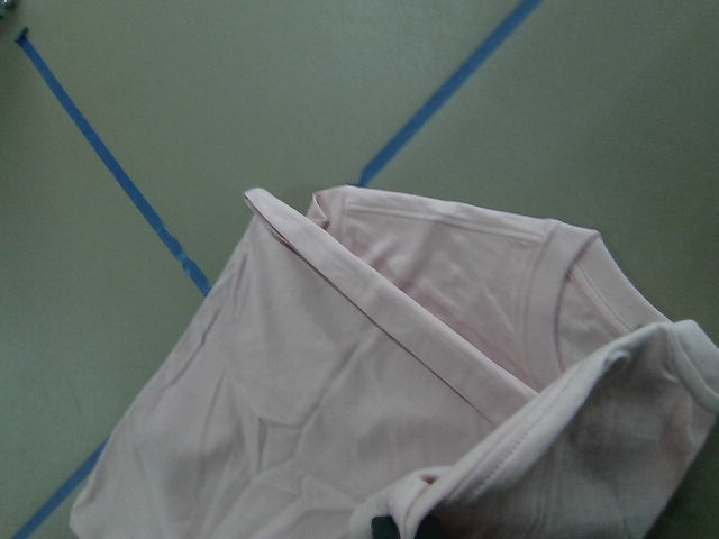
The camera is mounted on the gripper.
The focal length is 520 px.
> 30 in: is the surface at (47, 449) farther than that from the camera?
No.
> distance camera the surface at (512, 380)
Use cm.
29 cm.
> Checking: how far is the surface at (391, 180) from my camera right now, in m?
0.33 m.
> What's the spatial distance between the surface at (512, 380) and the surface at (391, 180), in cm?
14 cm.
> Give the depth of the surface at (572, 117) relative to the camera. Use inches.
12 in.
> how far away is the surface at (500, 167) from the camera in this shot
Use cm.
31 cm.
